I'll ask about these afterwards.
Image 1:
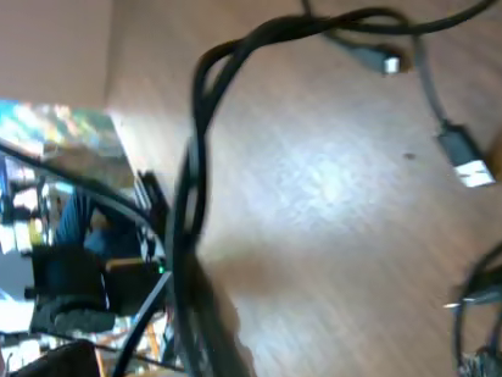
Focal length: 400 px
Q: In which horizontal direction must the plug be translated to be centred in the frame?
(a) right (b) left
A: b
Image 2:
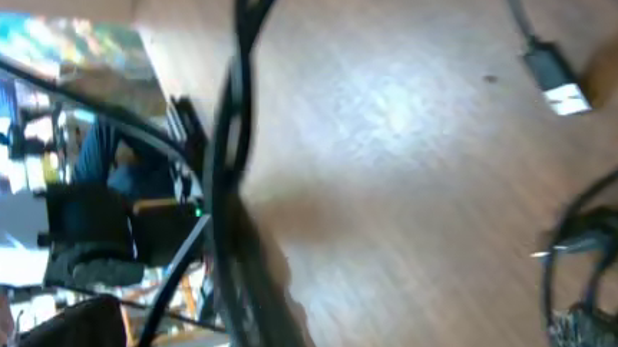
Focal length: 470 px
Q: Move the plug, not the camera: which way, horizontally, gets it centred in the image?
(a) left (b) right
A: a
